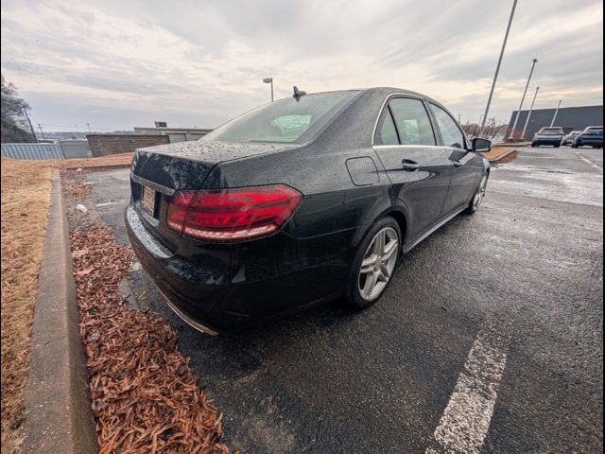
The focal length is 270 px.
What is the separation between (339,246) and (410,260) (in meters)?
1.67

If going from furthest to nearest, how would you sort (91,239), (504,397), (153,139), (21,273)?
(153,139) → (91,239) → (21,273) → (504,397)

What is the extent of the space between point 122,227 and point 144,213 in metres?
2.59

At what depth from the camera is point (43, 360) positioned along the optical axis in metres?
1.48

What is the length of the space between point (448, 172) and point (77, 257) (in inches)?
162

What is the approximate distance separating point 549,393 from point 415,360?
2.27ft

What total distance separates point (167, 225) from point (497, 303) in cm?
261

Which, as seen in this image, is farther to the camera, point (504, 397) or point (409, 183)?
point (409, 183)

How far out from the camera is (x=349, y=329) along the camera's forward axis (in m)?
1.97

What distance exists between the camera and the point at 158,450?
120 centimetres

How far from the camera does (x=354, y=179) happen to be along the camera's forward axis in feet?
5.47

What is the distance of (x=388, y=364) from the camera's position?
1.68 m

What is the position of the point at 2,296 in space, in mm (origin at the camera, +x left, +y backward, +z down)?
(2224, -2006, 515)

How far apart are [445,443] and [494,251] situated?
2.71 metres

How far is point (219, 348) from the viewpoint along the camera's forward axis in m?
1.82

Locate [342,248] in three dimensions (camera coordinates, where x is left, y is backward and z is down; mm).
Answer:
(-248, -1668, 131)

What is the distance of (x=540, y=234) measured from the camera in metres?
3.84

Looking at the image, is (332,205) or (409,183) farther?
(409,183)

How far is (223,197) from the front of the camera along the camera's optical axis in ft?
4.03

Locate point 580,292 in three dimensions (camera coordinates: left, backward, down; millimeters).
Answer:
(-2537, -2467, 599)

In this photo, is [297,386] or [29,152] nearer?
[297,386]

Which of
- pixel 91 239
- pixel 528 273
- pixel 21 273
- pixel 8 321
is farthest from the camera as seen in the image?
pixel 91 239

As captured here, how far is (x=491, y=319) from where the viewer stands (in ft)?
6.91
